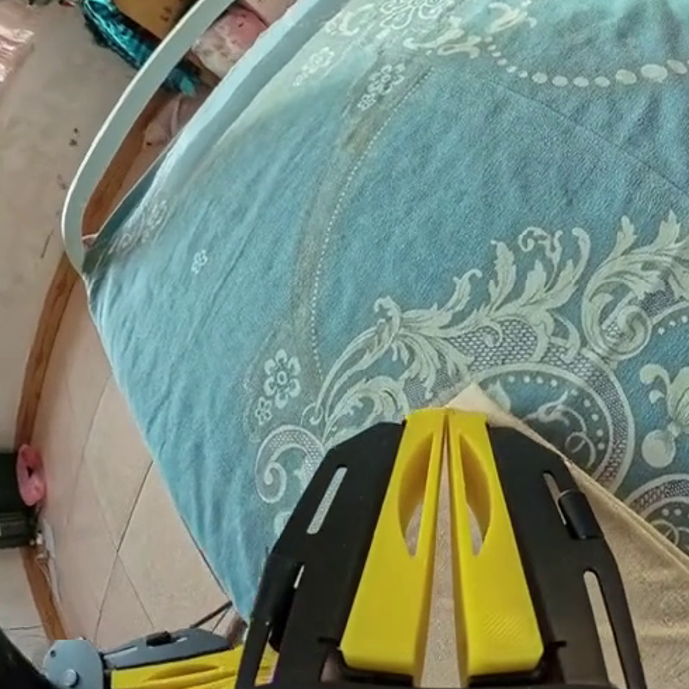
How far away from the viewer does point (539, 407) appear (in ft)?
0.587

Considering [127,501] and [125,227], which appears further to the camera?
[127,501]

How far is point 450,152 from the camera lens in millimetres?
246

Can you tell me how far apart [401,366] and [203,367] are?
0.184 m

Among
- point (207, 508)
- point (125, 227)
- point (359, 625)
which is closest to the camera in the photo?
point (359, 625)

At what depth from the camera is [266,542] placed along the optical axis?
256 mm

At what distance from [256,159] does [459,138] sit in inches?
7.87

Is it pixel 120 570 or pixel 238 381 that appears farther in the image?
pixel 120 570

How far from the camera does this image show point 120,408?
64.99 inches

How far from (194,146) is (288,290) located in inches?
11.54

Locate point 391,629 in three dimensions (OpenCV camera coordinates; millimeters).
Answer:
(6, 47, 55)

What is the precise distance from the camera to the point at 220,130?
0.426 metres

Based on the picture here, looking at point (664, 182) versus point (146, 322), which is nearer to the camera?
point (664, 182)

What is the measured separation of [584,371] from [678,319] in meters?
0.057

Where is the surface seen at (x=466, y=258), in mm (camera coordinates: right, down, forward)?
(68, -52, 221)

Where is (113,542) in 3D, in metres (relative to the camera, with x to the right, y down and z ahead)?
(-1.149, 0.844, 1.584)

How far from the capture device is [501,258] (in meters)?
0.209

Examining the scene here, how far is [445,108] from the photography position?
258mm

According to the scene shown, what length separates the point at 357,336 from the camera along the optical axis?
9.83 inches

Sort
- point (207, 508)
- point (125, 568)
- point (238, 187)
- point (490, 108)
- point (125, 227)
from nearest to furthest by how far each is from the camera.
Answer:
point (490, 108), point (207, 508), point (238, 187), point (125, 227), point (125, 568)

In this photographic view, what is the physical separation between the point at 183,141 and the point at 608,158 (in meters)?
0.481

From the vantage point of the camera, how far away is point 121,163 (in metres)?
2.078

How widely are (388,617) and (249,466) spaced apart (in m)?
0.237
